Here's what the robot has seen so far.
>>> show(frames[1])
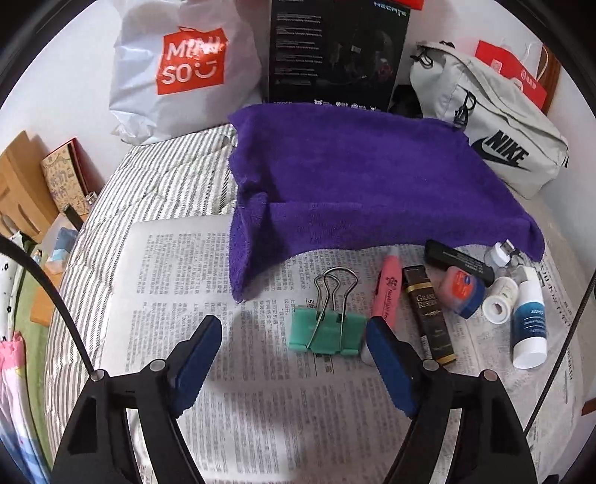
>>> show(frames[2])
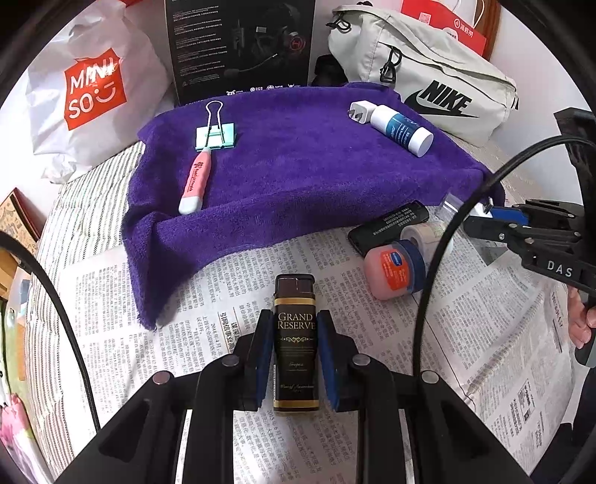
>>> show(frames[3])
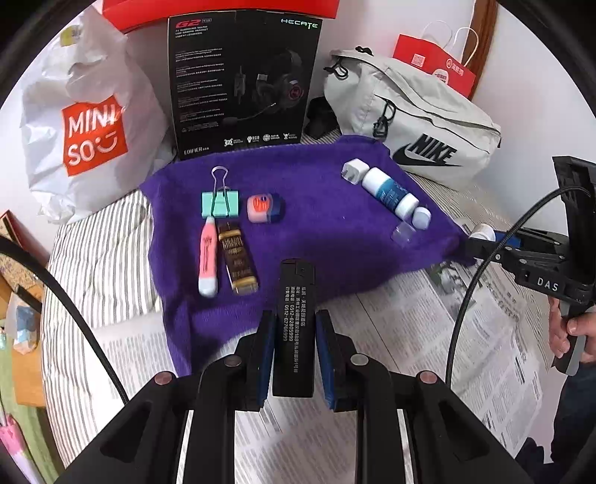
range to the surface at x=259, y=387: 7.0 cm
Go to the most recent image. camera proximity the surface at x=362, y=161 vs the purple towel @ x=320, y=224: The purple towel @ x=320, y=224
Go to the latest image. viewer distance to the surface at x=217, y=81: 22.7 cm
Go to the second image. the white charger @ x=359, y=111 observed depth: 24.5 cm
